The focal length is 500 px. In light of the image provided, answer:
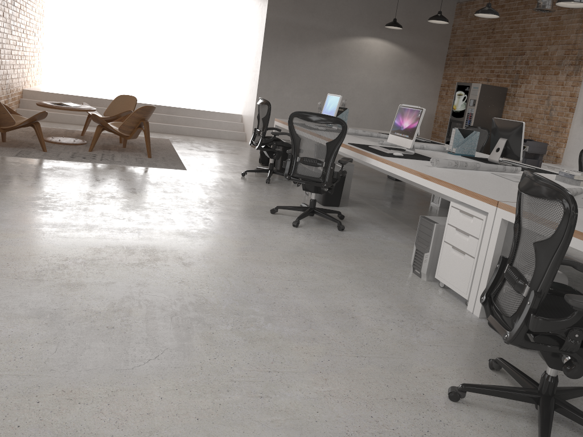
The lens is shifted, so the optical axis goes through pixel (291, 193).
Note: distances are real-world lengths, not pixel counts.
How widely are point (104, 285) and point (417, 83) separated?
9.68 metres

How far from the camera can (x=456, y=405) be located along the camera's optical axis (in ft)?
7.45

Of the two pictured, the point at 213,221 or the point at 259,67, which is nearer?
the point at 213,221

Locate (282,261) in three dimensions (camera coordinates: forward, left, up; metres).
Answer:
(3.81, 0.07, -0.52)

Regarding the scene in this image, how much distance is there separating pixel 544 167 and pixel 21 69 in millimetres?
9560

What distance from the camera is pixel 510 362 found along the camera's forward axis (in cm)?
274

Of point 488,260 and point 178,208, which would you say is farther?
point 178,208

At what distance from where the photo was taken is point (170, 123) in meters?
10.7

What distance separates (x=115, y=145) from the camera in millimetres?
7995

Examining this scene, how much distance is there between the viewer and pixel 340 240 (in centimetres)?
455

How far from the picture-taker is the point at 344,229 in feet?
16.2

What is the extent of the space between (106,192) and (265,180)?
2.32 meters

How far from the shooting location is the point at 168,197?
522 cm

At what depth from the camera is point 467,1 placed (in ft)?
35.5

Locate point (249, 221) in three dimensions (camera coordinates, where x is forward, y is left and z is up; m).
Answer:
(4.78, 0.40, -0.27)

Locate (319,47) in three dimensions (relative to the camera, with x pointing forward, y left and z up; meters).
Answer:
(10.43, -0.57, 3.01)

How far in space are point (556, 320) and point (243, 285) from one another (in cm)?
189

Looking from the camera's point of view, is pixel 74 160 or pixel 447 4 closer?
pixel 74 160

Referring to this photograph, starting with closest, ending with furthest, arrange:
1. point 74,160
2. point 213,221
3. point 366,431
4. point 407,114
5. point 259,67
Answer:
point 366,431
point 213,221
point 407,114
point 74,160
point 259,67

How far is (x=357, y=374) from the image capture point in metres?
2.42

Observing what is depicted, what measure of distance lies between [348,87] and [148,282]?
8.48m

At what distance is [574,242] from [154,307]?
2.27m

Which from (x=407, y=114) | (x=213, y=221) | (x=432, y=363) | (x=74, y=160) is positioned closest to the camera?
(x=432, y=363)
